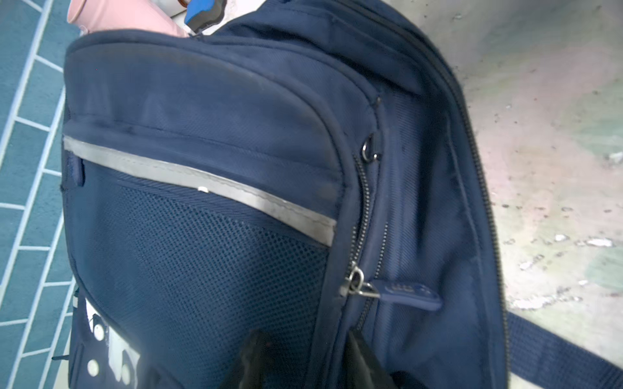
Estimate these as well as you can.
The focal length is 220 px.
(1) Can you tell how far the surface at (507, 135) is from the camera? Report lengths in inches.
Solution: 5.0 in
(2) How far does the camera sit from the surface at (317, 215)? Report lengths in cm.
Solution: 8.5 cm
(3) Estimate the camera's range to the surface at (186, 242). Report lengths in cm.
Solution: 10.5 cm
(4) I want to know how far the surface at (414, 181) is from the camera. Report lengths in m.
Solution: 0.119 m
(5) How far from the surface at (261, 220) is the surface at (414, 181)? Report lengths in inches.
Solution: 3.4 in
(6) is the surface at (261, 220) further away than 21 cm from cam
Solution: no
